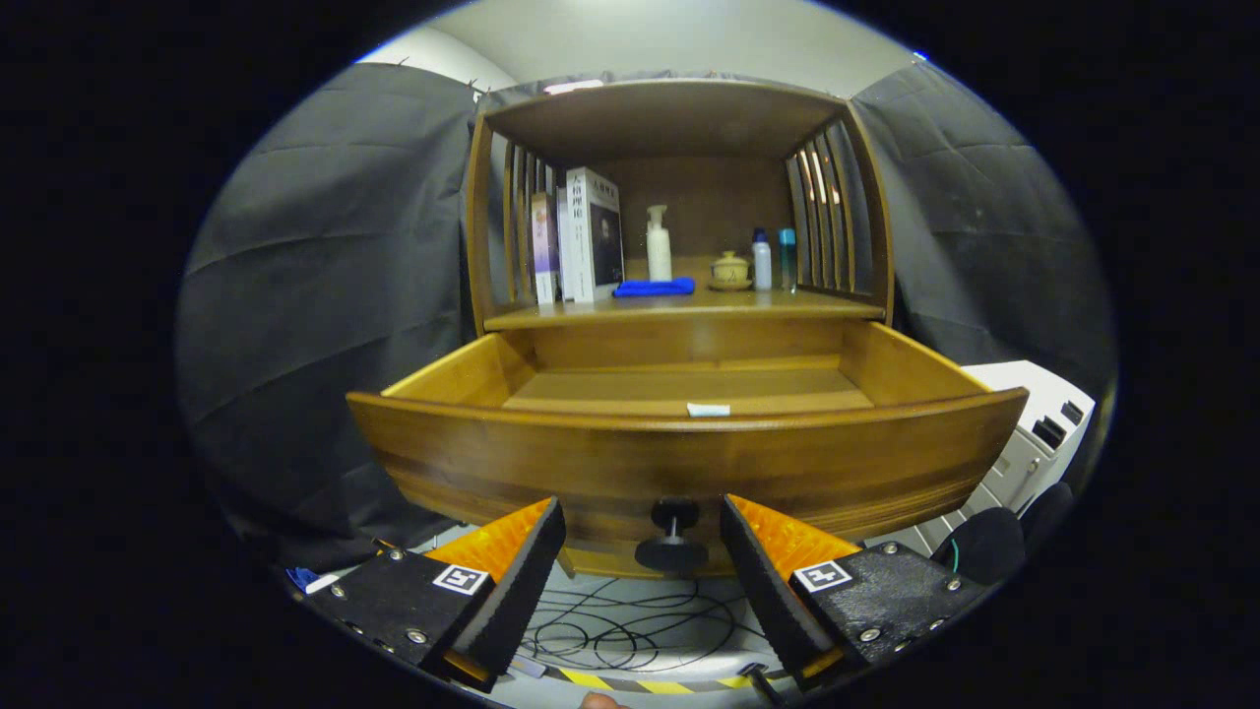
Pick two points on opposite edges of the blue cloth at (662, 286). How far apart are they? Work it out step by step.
Physical size ≈ 13.5 cm
Edge pixels: (616, 289), (694, 285)
Apparent size = √((694 − 616)² + (289 − 285)²) = 78 px
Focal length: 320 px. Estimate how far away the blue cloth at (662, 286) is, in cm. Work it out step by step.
Depth = focal length × physical size ÷ apparent size = 320 × 13.5 ÷ 78 = 55.4 cm
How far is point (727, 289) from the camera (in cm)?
55.4
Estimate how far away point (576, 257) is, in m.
0.484
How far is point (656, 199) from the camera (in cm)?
61.2
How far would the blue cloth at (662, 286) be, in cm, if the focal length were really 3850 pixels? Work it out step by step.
Depth = focal length × physical size ÷ apparent size = 3850 × 13.5 ÷ 78 = 666.3 cm
